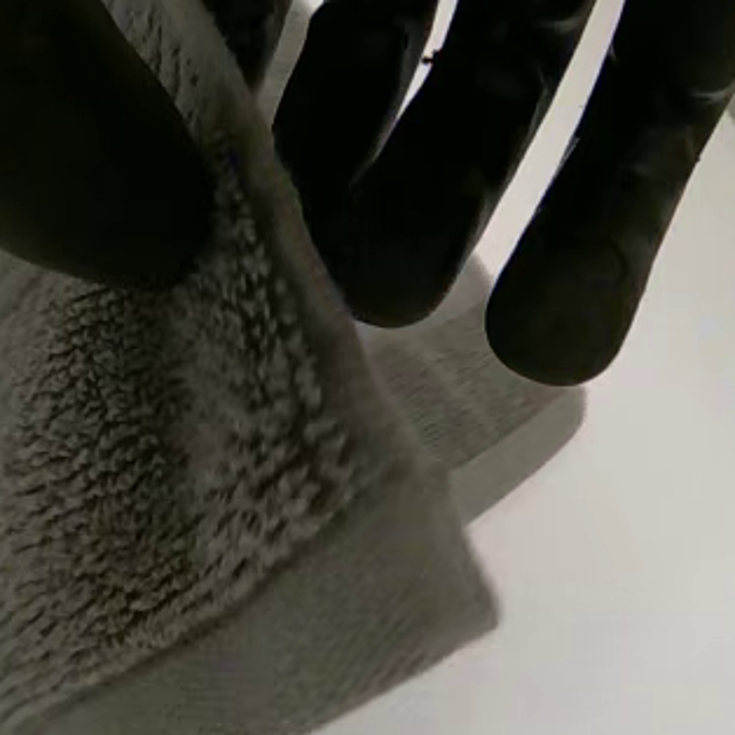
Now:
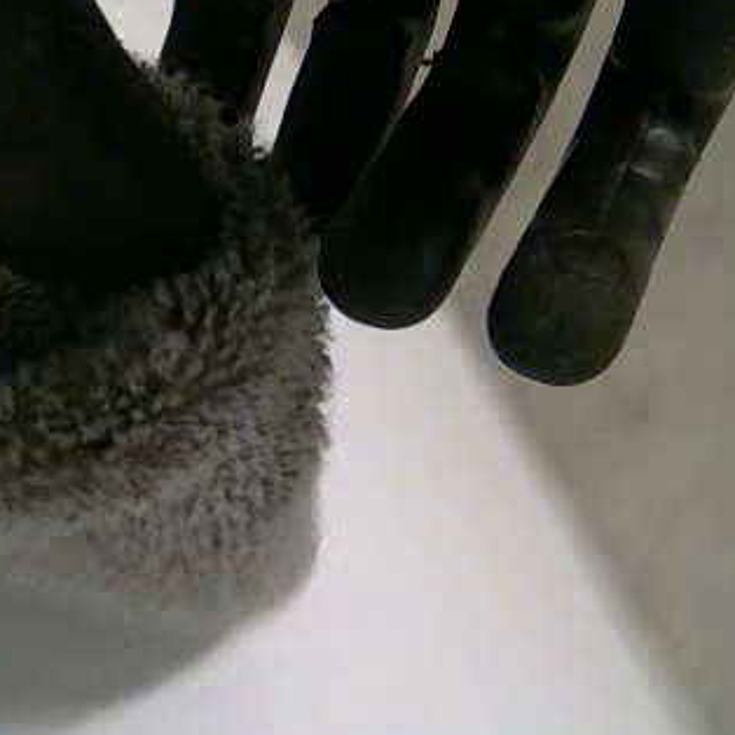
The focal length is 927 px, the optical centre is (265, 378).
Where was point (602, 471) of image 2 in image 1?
out of view
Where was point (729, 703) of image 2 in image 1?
out of view
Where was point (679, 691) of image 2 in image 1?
out of view
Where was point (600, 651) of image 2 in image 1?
out of view
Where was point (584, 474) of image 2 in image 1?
out of view
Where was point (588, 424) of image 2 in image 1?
out of view
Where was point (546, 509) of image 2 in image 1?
out of view
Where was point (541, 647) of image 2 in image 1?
[721, 264]
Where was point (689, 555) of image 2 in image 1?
out of view
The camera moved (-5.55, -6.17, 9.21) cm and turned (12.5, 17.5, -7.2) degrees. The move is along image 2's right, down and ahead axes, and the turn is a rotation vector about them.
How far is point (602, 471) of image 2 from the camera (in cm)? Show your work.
In image 1: out of view, so can't triangulate
Estimated depth ≈ 59.9 cm
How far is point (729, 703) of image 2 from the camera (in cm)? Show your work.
In image 1: out of view, so can't triangulate
Estimated depth ≈ 56.4 cm
